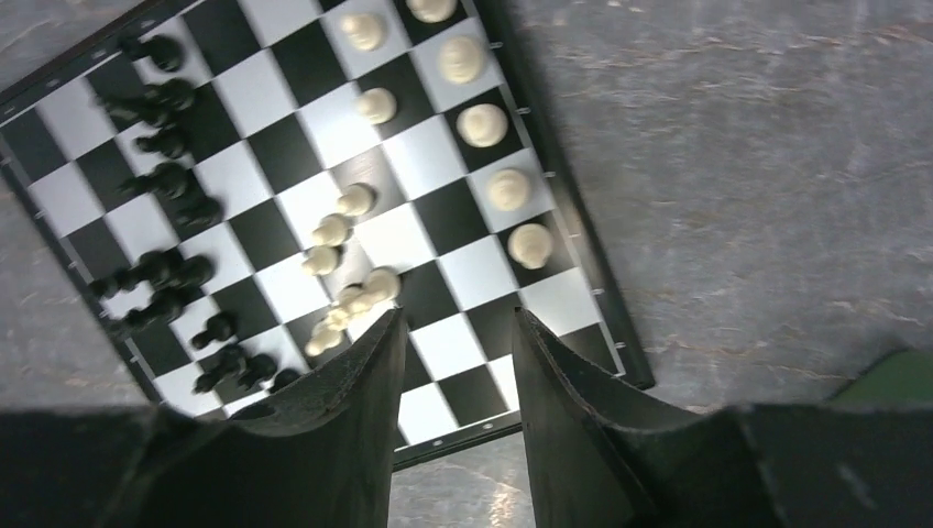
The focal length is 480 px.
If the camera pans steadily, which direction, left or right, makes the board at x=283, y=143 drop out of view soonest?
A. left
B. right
B. right

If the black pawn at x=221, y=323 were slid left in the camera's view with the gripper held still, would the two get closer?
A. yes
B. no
B. no

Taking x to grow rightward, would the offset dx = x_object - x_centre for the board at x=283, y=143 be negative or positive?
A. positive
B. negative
B. negative

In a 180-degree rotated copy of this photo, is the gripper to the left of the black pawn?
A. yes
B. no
A. yes

